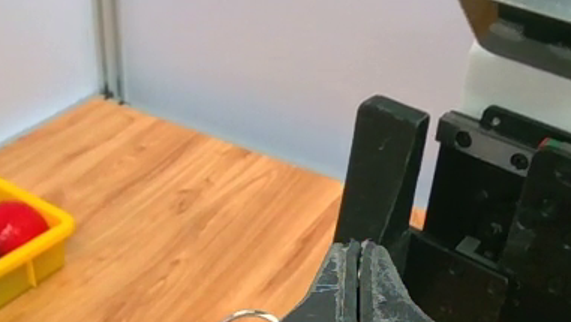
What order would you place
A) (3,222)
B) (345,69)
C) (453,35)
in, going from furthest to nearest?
(345,69) > (453,35) > (3,222)

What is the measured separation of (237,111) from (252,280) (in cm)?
37.4

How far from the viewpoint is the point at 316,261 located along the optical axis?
2.565 feet

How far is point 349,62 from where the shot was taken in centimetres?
91.5

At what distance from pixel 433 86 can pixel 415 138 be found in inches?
27.59

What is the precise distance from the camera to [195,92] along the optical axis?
107.5cm

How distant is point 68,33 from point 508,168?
3.061 ft

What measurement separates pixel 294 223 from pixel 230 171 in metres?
0.142

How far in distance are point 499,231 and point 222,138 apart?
35.32 inches

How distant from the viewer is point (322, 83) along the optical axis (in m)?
0.952

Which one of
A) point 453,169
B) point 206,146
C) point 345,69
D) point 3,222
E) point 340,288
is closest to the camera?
point 340,288

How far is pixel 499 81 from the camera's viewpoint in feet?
0.647

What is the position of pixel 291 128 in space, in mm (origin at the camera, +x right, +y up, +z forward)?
(13, 50, 1014)

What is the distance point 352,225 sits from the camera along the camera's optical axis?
0.677 feet

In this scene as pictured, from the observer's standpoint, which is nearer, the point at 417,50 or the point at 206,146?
the point at 417,50

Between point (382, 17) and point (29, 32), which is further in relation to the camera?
point (29, 32)

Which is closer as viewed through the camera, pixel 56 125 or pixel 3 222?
pixel 3 222

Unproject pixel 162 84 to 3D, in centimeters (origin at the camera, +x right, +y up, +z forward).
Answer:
(-19.7, 12.4, 109.9)

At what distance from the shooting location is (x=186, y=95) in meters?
1.085

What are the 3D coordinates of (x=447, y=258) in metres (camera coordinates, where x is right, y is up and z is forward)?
(0.055, -0.033, 0.214)

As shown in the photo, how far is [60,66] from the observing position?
3.379ft

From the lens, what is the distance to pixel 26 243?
26.86 inches

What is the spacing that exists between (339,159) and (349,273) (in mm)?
876
